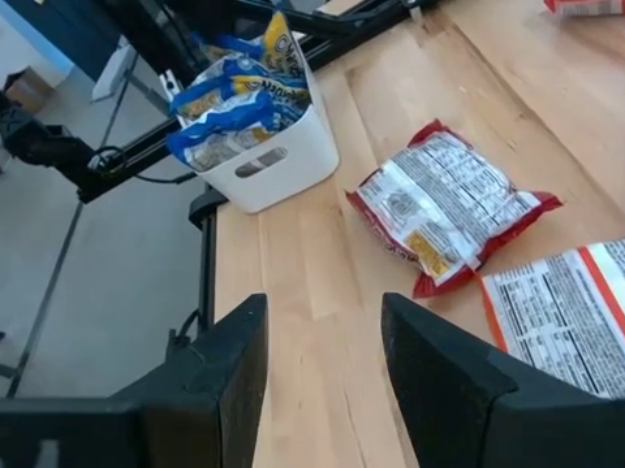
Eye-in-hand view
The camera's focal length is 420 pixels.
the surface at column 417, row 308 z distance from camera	0.096 m
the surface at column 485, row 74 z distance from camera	0.426 m
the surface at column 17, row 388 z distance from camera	1.860 m
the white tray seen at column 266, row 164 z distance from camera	0.410 m
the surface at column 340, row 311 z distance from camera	0.345 m
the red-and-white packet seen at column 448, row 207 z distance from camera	0.302 m
